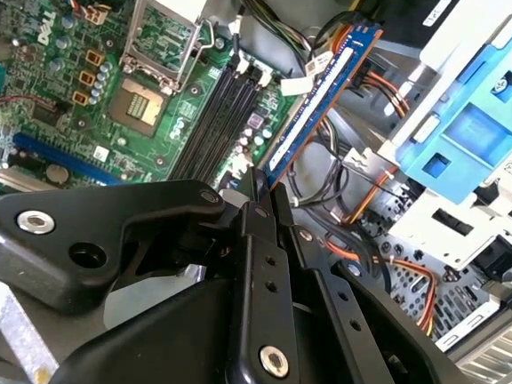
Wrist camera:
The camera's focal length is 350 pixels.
<question>I'd like to know the width of the square processor socket. Tell me briefly.</question>
<answer>Just about 4.2 cm.</answer>
<question>Estimate the camera's range to the motherboard. Tell me briefly.</question>
<answer>Approximately 30.1 cm.</answer>
<question>Compute the norm of the vector from the square processor socket @ [137, 106] to the motherboard @ [108, 92]. Tell me briefly.</question>
<answer>roughly 2.7 cm</answer>
<question>I'd like the distance from the camera to the square processor socket. Tell me briefly.</question>
<answer>Its depth is about 30.7 cm.</answer>
